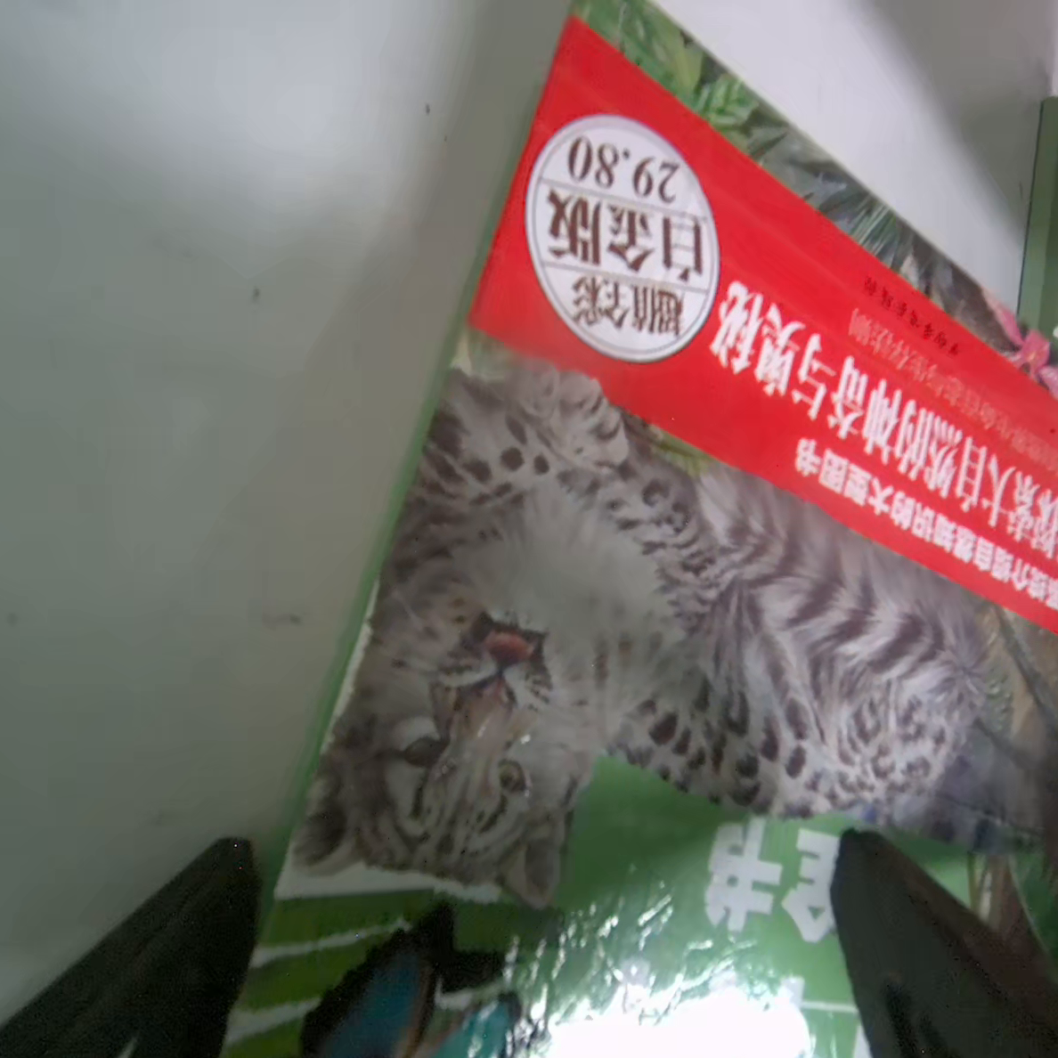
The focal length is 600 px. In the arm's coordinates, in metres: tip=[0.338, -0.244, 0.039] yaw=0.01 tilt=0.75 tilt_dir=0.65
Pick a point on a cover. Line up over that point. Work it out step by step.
Cover: pixel (748, 595)
Where the gripper would land: (552, 866)
Error right in the picture ≈ 0.038 m
Error up in the picture ≈ 0.039 m
Picture right, in the arm's axes = (cos(yaw), sin(yaw)) = (cos(0.01), sin(0.01)) = (1.000, 0.010)
Picture up, in the arm's axes = (-sin(yaw), cos(yaw)) = (-0.010, 1.000)
Move = error right × picture right + error up × picture up = 0.038 × (1.000, 0.010) + 0.039 × (-0.010, 1.000) = (0.038, 0.039) m
Target = tip + move = (0.338, -0.244) + (0.038, 0.039) = (0.376, -0.205) m
Distance to move = √(0.038² + 0.039²) = 0.054 m
Lined up already (within 0.02 m)? 0.054 ≥ 0.02, so no
